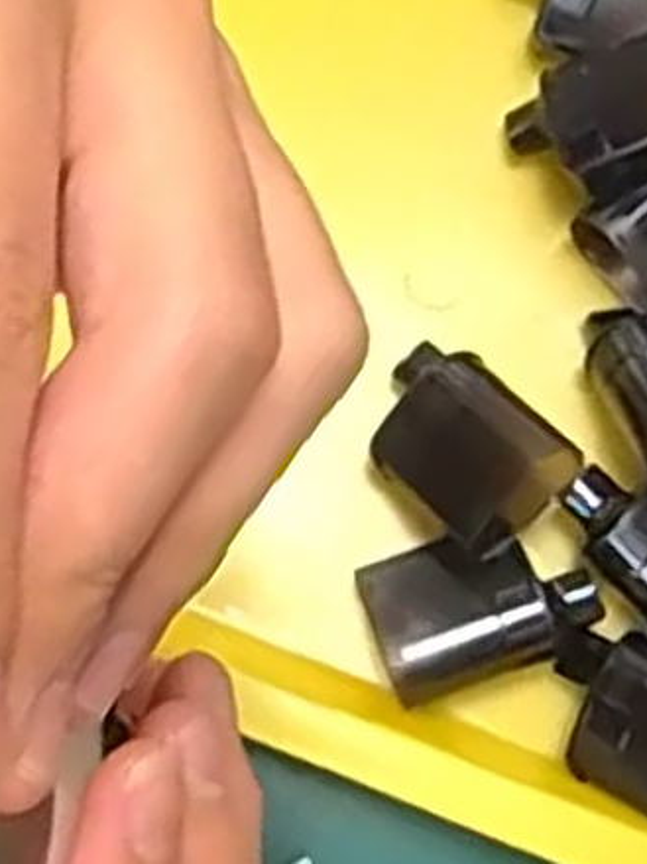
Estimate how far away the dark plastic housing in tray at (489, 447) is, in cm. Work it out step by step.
Edge pixels: (394, 372), (546, 507)
True size ~ 5.2 cm
Size in pixels = sqrt((546 - 394)**2 + (507 - 372)**2) = 203 px
Focal length ~ 1500 px
Distance from the camera = focal length * true size / size in pixels = 1500 * 5.2 / 203 = 38.4 cm
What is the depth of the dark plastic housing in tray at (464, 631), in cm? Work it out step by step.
Edge pixels: (379, 657), (593, 579)
True size ~ 5.7 cm
Size in pixels = sqrt((593 - 379)**2 + (657 - 579)**2) = 228 px
Distance from the camera = focal length * true size / size in pixels = 1500 * 5.7 / 228 = 37.5 cm
